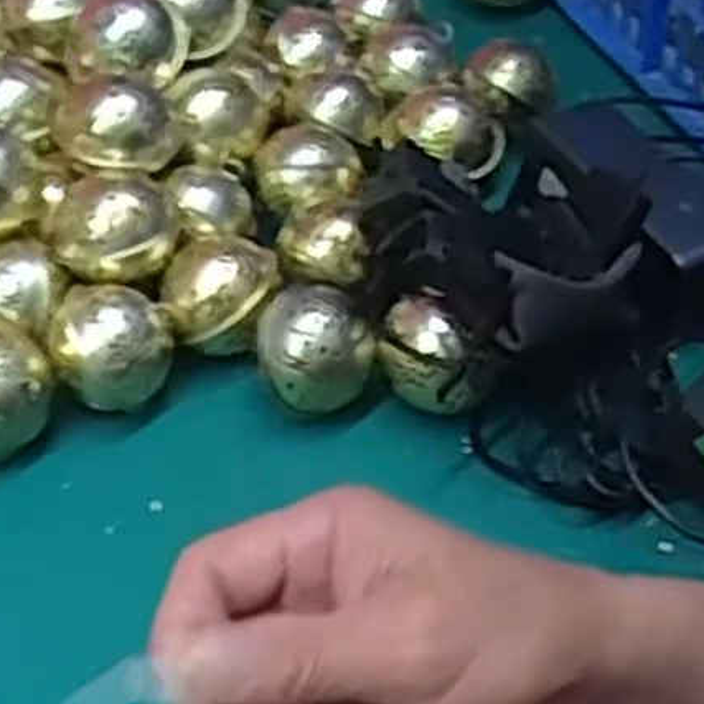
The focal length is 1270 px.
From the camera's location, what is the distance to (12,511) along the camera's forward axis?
0.55 m

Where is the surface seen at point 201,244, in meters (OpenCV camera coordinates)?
(-0.074, -0.053, 0.626)

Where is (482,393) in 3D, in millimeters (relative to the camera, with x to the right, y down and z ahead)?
(60, 19, 587)

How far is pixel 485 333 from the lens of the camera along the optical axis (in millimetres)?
545

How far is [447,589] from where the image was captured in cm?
35.9

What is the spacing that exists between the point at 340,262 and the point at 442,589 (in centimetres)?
29.3

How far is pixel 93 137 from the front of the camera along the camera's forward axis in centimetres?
63.3

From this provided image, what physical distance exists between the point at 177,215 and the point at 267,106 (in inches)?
4.39

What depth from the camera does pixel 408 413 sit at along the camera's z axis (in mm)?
607

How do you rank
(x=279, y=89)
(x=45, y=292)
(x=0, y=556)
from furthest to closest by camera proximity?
(x=279, y=89) → (x=45, y=292) → (x=0, y=556)

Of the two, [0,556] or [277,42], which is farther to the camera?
[277,42]

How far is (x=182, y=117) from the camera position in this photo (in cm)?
67.8

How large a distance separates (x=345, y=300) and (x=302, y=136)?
0.13 meters

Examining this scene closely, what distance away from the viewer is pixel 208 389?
61.4 cm

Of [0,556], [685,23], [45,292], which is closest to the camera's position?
[0,556]

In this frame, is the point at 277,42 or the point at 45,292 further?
the point at 277,42

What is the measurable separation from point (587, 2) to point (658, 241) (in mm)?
380

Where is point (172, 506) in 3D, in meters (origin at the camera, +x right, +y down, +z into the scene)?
(-0.080, 0.069, 0.571)

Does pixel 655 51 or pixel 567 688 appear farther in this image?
pixel 655 51

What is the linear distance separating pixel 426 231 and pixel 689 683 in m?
0.25

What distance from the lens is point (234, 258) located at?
61.1 cm

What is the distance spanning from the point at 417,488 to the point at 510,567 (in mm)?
223

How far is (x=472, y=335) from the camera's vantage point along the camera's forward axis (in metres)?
0.56
